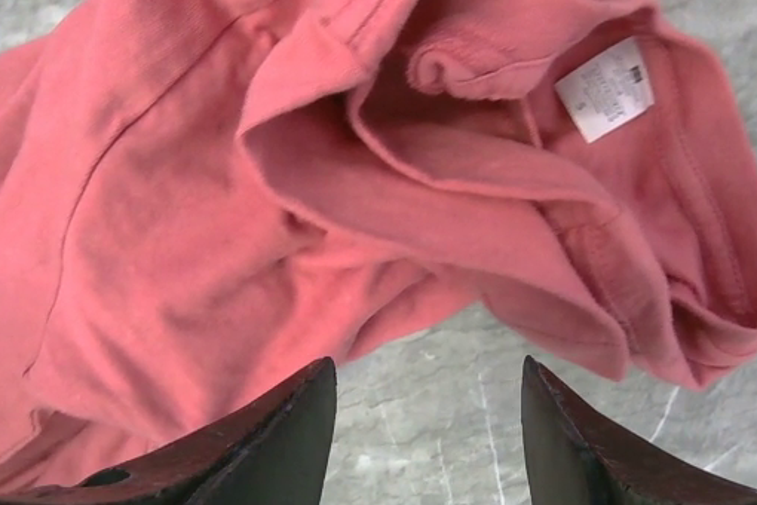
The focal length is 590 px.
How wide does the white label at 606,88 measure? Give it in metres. 0.033 meters
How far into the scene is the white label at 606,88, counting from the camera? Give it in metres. 0.206 meters
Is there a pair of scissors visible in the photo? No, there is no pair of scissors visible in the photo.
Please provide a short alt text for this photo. A crumpled reddish-pink garment lies on a grey surface in front of two black gripper fingers.
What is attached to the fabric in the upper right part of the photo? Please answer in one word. Label
